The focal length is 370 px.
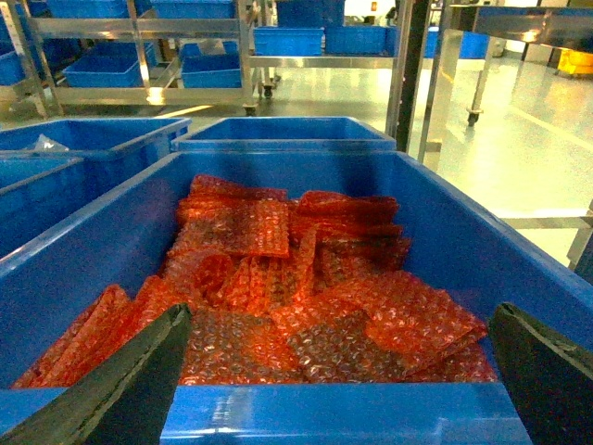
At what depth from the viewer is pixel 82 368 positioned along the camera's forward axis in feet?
0.759

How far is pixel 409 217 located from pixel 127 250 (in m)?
0.335

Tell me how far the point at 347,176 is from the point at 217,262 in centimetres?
28.6

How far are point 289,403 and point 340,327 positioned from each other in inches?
6.20

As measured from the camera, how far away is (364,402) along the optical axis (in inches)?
5.12

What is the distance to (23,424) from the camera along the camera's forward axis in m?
0.061

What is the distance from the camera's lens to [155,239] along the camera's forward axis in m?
0.430

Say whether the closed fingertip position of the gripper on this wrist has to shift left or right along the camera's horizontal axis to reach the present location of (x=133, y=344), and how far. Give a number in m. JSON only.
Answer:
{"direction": "left", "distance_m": 0.046}

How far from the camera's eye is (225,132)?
0.869 meters

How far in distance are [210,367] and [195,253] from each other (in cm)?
15.6

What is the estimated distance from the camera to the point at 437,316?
282mm

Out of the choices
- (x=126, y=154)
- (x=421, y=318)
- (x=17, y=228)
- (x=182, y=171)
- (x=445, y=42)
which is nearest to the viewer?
(x=421, y=318)

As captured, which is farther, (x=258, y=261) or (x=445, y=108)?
(x=445, y=108)

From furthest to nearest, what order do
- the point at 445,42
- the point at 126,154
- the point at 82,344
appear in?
the point at 445,42, the point at 126,154, the point at 82,344

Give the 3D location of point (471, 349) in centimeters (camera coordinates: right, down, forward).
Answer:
(12.0, 8.5, 26.3)

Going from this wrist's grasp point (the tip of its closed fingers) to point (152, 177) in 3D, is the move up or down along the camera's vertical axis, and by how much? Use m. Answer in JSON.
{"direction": "up", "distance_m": 0.085}

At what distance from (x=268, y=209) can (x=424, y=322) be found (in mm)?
269

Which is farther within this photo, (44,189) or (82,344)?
(44,189)

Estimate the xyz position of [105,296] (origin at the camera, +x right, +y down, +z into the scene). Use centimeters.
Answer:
(-16.0, 5.3, 29.9)

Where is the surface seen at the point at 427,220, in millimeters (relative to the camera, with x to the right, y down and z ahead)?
(143, -12, 424)

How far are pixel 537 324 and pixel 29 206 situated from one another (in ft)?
1.645

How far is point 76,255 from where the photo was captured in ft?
0.932

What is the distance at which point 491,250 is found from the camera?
0.285m

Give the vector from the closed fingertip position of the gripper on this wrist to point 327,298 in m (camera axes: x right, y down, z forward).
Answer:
(0.012, 0.036, 0.216)

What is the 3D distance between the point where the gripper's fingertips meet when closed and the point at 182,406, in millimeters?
70

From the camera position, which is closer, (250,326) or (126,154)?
(250,326)

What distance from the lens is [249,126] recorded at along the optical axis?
0.976 m
